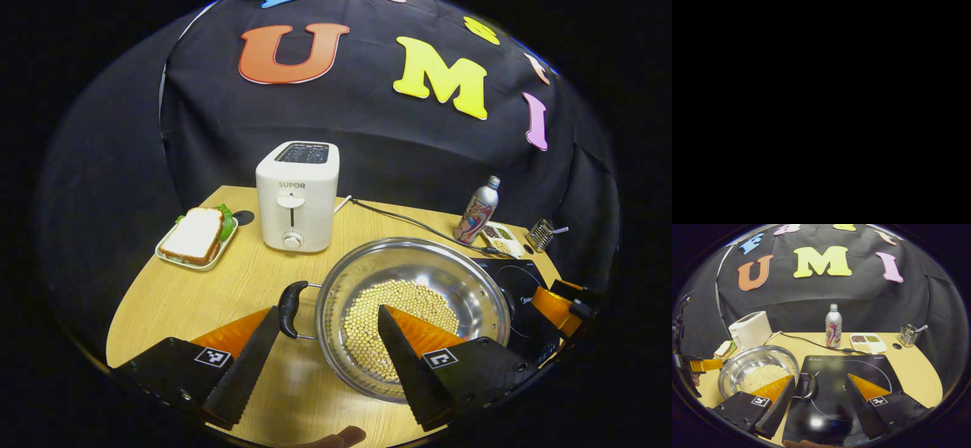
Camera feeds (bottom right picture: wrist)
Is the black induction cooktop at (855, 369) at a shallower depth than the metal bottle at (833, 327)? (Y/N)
Y
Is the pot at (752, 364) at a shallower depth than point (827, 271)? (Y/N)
Y
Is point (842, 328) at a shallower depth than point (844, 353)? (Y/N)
N
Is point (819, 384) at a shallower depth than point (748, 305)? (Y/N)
Y
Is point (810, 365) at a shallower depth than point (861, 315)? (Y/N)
Y
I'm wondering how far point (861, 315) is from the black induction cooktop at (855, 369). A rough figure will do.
roughly 466 millimeters
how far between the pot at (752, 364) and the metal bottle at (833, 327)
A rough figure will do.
Estimated: 347 millimeters.
